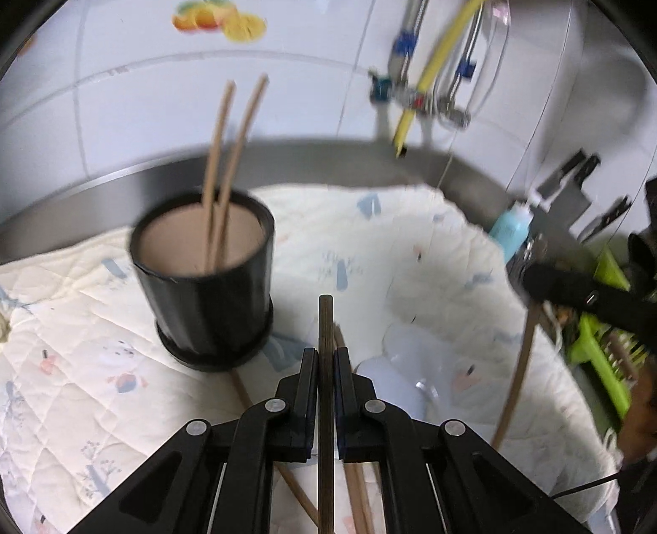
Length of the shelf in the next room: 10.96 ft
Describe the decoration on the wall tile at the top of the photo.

It has a picture of orange and yellow fruit on it.

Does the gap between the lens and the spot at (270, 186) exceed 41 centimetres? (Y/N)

N.

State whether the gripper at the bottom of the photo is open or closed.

The gripper is closed on a thin brown stick.

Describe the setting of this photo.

It looks like a kitchen area with white wall tiles and a cloth-covered work surface.

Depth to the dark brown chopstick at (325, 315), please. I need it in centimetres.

In camera coordinates, the dark brown chopstick at (325, 315) has a depth of 13.4 centimetres.

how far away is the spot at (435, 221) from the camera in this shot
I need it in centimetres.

The camera sees the spot at (435, 221) at a depth of 43.2 centimetres.

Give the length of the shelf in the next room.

10.96 ft

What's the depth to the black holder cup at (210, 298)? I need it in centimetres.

The depth of the black holder cup at (210, 298) is 13.6 centimetres.

